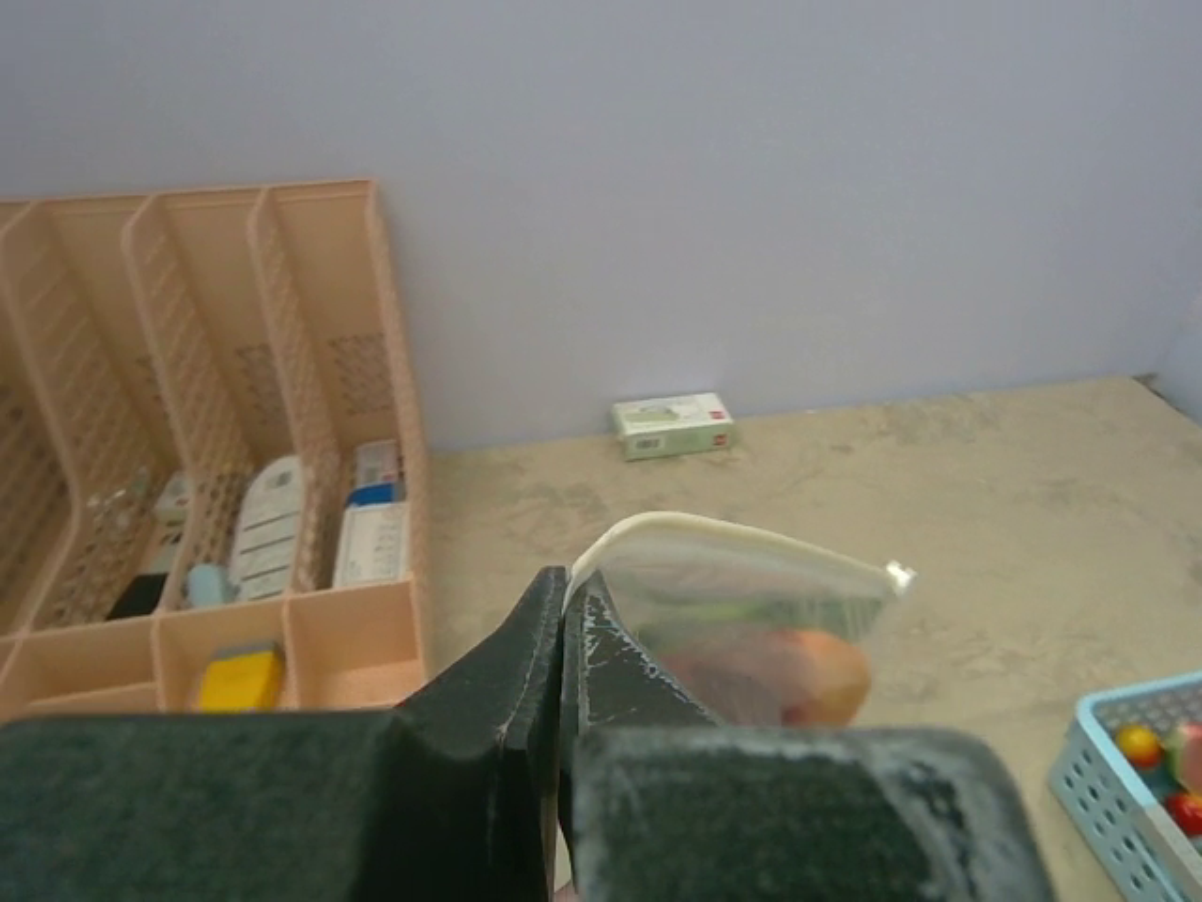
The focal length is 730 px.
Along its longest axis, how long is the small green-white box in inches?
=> 5 inches
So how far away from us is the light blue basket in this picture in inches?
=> 15 inches
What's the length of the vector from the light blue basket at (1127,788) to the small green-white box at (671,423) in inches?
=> 18 inches
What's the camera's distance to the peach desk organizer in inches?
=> 23 inches
